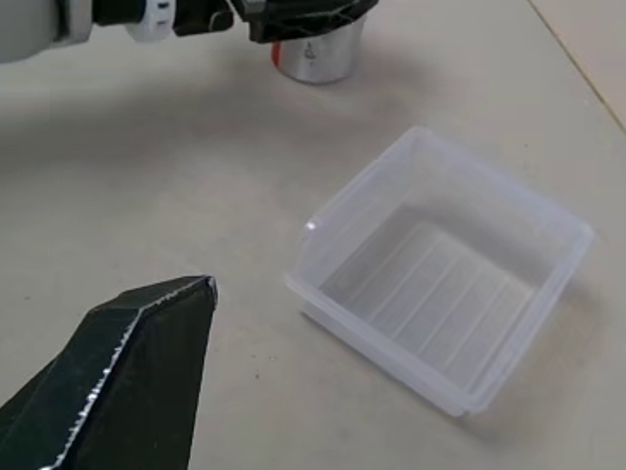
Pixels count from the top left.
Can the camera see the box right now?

Yep.

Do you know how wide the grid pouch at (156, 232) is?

I can't see the grid pouch here.

